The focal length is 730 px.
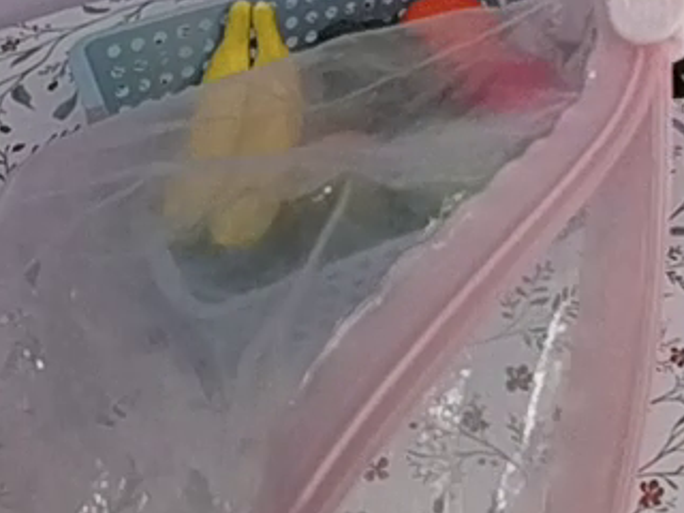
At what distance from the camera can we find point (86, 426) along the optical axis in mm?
325

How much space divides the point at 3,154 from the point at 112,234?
0.436 ft

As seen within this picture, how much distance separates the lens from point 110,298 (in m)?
0.359

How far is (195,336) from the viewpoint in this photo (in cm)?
33.4

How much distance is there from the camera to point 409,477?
12.49 inches

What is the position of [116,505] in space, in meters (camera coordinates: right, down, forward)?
(-0.098, 0.113, 0.302)

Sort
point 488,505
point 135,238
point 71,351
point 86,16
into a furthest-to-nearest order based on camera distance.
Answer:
point 86,16 → point 135,238 → point 71,351 → point 488,505

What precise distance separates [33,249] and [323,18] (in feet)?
0.790

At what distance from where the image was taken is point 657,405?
376 millimetres

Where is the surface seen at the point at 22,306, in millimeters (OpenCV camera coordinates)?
(-171, 29, 366)

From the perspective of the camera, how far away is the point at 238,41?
0.424 m

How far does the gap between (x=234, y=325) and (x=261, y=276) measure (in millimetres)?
27

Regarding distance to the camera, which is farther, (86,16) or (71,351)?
(86,16)

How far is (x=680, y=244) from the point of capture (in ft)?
1.468

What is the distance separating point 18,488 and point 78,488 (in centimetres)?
3.2

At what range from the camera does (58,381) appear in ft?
1.113

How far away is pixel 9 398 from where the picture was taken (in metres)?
0.337

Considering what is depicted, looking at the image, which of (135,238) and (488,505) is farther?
(135,238)

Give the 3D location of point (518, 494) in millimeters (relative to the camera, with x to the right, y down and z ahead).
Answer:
(84, 111, 324)

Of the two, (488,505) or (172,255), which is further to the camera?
(172,255)

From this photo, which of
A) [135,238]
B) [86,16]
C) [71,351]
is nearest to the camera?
[71,351]

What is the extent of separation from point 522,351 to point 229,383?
150 millimetres

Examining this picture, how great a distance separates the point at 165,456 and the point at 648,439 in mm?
249
